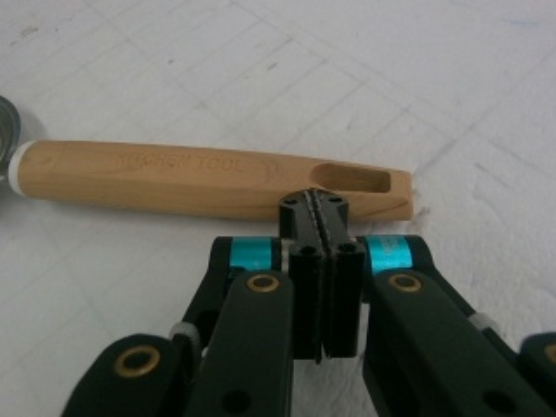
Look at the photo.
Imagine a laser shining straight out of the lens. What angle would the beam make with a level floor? 61 degrees
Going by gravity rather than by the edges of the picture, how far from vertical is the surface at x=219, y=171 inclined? 80 degrees
